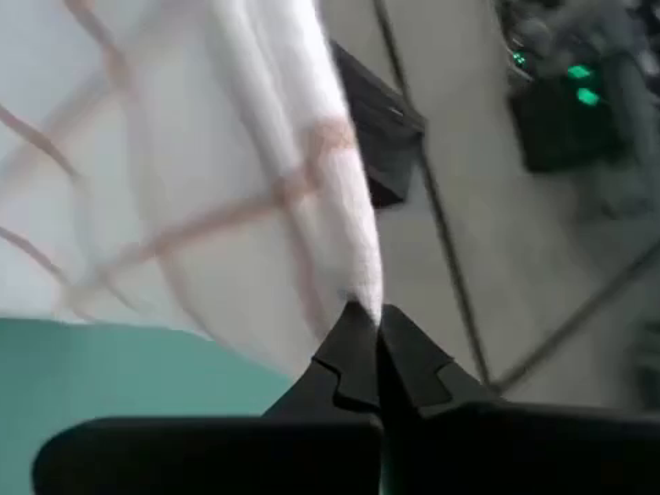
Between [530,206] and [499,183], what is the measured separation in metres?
0.263

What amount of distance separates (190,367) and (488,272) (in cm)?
180.2

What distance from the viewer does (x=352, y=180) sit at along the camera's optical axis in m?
0.110

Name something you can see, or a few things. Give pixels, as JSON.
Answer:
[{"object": "towel", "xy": [123, 164]}]

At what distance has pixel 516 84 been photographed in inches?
96.88

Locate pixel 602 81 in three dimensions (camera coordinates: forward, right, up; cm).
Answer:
(226.0, 136.8, 83.2)

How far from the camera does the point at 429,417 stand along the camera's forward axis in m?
0.062

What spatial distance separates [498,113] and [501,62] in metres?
0.330

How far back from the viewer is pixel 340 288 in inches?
4.48

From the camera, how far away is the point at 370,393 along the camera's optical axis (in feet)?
0.217

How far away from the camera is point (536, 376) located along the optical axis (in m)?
2.050

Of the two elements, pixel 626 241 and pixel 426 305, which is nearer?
pixel 426 305

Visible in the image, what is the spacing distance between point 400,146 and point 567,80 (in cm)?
182.5

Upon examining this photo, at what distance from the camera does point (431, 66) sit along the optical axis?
201.1 cm

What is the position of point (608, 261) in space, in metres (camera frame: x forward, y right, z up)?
(2.754, 1.701, -0.088)

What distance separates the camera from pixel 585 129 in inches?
91.99

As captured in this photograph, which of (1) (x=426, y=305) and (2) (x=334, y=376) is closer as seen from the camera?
(2) (x=334, y=376)

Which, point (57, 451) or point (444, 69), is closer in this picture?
point (57, 451)
